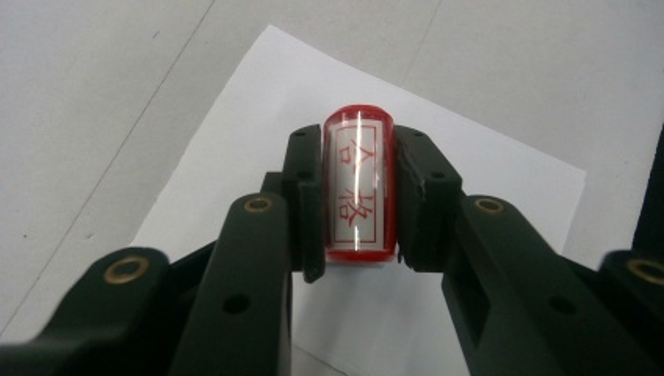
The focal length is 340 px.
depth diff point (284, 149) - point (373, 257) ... 36 millimeters.
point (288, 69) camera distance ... 144 millimeters.
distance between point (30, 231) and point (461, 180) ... 154 millimeters.
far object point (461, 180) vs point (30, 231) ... Point (30, 231).
